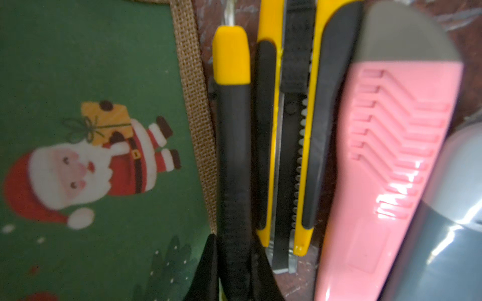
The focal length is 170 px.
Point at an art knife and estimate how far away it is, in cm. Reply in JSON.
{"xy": [232, 130], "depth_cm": 6.6}
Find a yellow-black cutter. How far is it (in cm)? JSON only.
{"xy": [287, 130], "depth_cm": 7.7}
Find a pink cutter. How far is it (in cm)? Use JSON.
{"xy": [391, 156], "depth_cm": 6.6}
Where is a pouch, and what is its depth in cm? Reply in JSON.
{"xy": [104, 78], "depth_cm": 7.5}
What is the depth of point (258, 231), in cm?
9.2
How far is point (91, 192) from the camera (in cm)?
7.0
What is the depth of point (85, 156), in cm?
6.9
